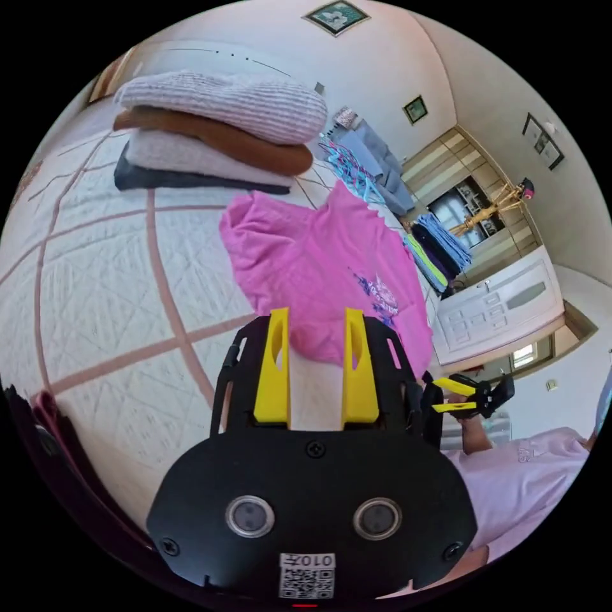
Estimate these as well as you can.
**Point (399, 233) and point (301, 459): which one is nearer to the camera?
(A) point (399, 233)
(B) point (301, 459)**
(B)

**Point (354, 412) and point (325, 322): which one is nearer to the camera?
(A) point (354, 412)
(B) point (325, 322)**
(A)

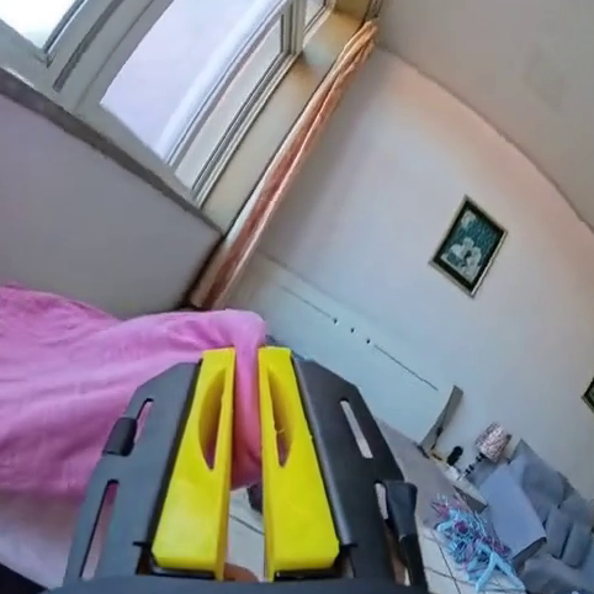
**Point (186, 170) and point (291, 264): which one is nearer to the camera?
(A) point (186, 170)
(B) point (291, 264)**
(A)

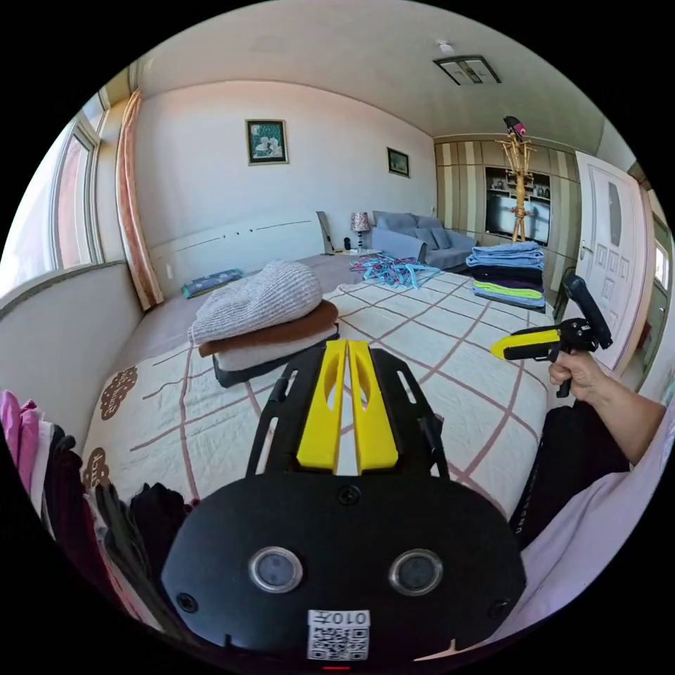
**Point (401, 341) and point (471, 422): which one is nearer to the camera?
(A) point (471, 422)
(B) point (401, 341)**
(A)

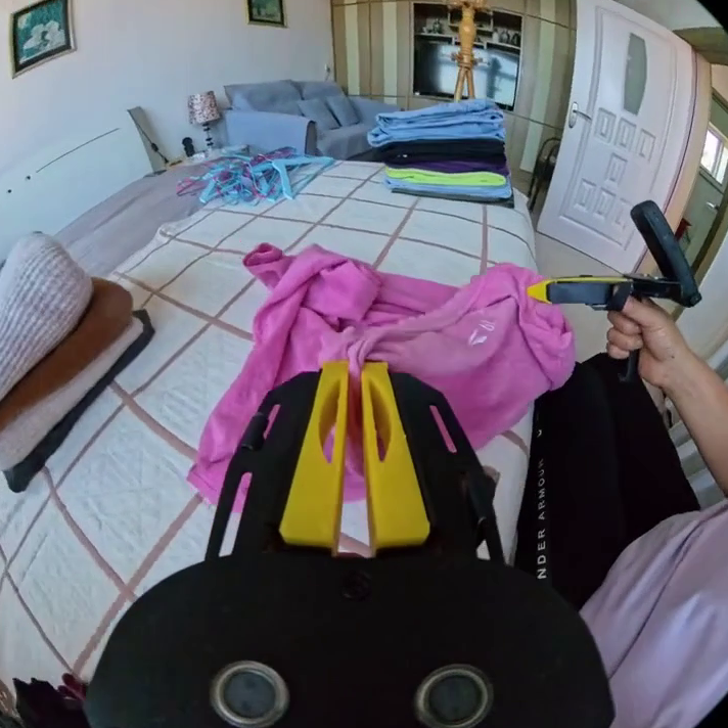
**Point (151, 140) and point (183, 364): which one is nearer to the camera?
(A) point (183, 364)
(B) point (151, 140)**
(A)

